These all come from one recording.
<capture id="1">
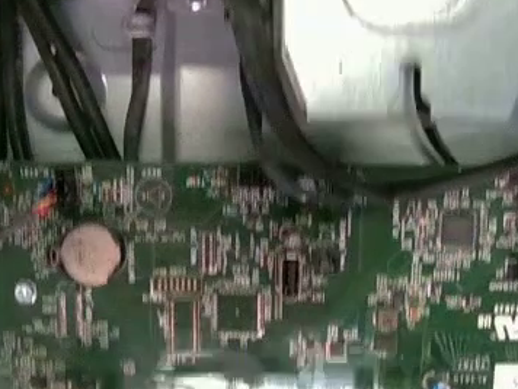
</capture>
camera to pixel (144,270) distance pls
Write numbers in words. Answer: Eight inches
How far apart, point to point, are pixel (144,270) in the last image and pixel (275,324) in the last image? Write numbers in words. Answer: Two inches
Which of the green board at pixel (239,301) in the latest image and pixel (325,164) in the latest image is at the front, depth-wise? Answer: Pixel (325,164) in the latest image
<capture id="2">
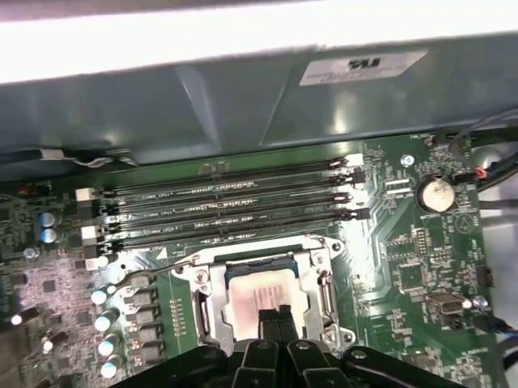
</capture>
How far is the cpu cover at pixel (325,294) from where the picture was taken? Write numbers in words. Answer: Seven inches
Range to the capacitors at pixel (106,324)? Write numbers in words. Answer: Seven inches
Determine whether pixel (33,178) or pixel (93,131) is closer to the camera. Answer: Pixel (93,131)
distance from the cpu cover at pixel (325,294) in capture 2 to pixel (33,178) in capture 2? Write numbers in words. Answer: Seven inches
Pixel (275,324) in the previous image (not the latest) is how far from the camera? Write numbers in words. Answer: Eight inches
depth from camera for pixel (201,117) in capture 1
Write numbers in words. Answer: Eight inches
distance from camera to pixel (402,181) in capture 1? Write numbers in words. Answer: Seven inches
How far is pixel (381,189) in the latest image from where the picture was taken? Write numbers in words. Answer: Eight inches
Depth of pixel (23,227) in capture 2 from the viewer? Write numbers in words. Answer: Seven inches
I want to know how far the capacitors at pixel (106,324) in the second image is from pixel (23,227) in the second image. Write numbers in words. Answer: Three inches
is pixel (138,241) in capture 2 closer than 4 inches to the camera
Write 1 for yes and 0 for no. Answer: 0
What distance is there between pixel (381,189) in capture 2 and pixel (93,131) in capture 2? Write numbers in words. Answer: Six inches
